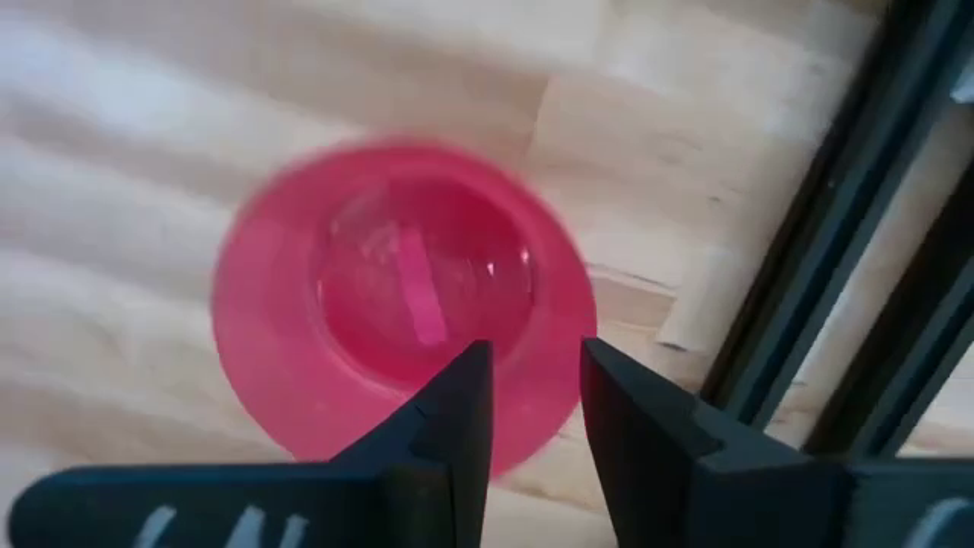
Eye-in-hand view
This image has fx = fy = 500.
How far forward of the tool tip is the red bowl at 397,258, along the tool axis in inches?
Answer:
3.2 inches
How far forward of the tool tip is the black frame rail at 898,93, along the tool axis in inches?
Answer:
2.9 inches
right of the claw: the red bowl? (yes/no)
Answer:
no
